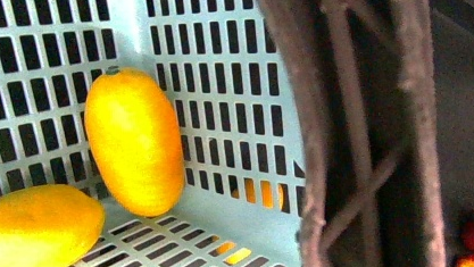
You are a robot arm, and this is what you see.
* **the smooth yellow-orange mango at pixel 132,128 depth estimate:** 27cm
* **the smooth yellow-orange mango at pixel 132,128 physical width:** 6cm
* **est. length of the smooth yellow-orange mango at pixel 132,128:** 10cm
